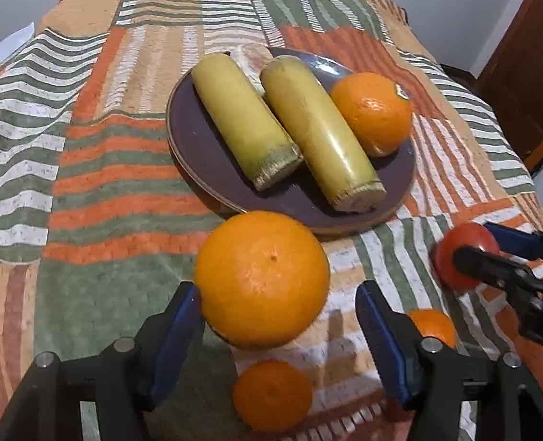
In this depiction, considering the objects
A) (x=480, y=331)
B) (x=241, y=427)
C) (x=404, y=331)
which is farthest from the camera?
(x=480, y=331)

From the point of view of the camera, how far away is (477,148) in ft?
0.888

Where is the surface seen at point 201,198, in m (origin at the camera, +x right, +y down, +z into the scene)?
(-0.043, -0.013, 0.177)

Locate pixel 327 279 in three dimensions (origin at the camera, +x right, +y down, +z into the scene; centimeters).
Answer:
(2.5, 2.7, 13.1)

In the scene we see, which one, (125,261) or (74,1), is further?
(74,1)

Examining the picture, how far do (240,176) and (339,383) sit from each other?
13.6 centimetres

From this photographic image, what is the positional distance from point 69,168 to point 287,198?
0.154m

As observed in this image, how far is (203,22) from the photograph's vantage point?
31.2 cm

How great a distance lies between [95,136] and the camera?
0.180 m

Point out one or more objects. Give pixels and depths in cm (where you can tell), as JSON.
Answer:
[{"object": "stickered orange", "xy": [374, 111], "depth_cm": 18.1}, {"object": "patchwork cloth", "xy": [17, 190]}, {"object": "red tomato", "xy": [453, 244], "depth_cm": 16.4}, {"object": "big orange", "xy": [263, 278], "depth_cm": 11.6}, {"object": "dark purple plate", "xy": [213, 171], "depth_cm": 17.4}]

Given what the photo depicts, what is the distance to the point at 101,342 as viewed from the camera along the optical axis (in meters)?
0.122

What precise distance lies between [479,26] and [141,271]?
90.03 inches

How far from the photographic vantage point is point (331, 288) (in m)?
0.161

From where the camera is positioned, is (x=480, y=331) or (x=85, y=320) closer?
(x=85, y=320)

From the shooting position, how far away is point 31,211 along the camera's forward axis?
5.68 inches

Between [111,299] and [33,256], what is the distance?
0.060m

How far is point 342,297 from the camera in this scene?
0.159 m

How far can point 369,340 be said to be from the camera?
95 mm
